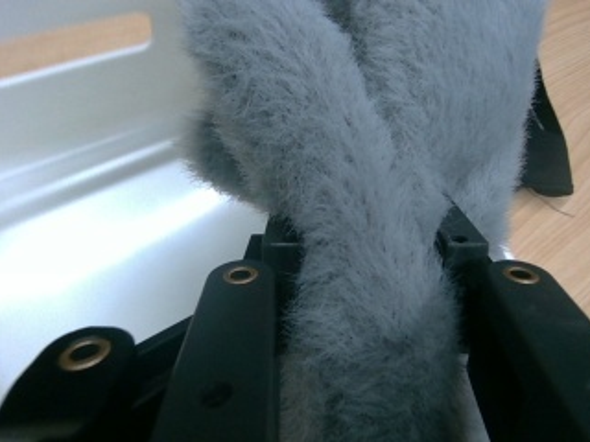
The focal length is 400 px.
How far away from the viewer does pixel x=399, y=347 sit?
Roughly 7.7 centimetres.
How far would I have to move to get from pixel x=50, y=306 to pixel x=155, y=293 in a straight line?
Roughly 4.5 centimetres.
Measured from the camera, is pixel x=155, y=293 farther than pixel x=349, y=365? (yes/no)
Yes.
Depth estimate for pixel x=50, y=306, please.
Roughly 19.5 centimetres.
What depth does the camera see pixel x=308, y=205 at?
Roughly 8.6 centimetres.
